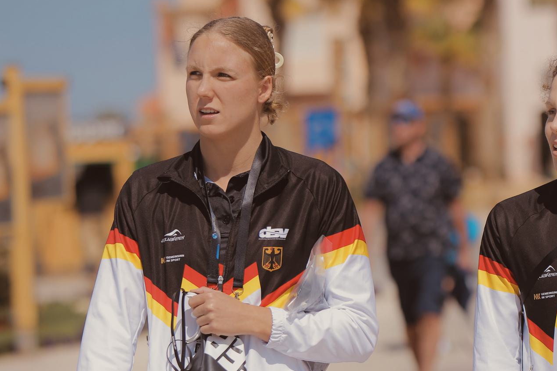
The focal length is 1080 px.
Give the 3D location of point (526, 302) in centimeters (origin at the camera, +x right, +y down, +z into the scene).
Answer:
(63, 30, 270)

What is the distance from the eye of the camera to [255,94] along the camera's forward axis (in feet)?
9.07

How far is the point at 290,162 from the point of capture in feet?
9.15

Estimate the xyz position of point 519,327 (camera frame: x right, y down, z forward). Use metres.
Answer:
(0.62, 0.37, 2.74)

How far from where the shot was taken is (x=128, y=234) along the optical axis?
2767mm

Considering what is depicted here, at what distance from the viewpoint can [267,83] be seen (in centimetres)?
282

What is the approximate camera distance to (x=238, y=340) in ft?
8.61

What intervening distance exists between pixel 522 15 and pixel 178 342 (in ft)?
145

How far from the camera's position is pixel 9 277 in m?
14.4

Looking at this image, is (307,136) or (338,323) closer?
(338,323)

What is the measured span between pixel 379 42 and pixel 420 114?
28.3 metres

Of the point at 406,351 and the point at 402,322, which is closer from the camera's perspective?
the point at 406,351

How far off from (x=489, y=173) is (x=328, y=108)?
50.3ft

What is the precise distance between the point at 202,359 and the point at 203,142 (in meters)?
0.59

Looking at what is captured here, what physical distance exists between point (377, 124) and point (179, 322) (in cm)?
3223

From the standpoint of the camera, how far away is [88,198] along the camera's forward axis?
18552 mm

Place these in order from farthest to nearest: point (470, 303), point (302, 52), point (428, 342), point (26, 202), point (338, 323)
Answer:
point (302, 52) → point (26, 202) → point (470, 303) → point (428, 342) → point (338, 323)

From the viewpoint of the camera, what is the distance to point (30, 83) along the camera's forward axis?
12.2m

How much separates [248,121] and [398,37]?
107 ft

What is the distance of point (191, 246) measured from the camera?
8.82ft

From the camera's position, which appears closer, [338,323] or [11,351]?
[338,323]

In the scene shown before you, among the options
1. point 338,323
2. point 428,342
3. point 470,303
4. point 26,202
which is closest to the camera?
point 338,323

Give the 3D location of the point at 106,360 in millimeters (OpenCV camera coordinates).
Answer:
(-425, 433, 2679)
